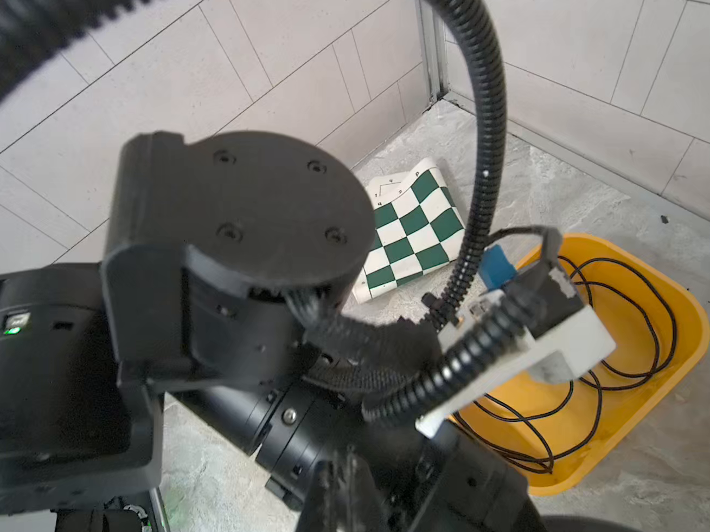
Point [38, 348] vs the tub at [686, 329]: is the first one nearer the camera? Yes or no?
Yes
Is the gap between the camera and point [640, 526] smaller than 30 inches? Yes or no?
Yes
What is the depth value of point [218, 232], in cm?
8.5 centimeters
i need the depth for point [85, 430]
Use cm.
11.1 centimeters
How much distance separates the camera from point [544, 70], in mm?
524 millimeters
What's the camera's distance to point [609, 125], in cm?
49.6 centimeters
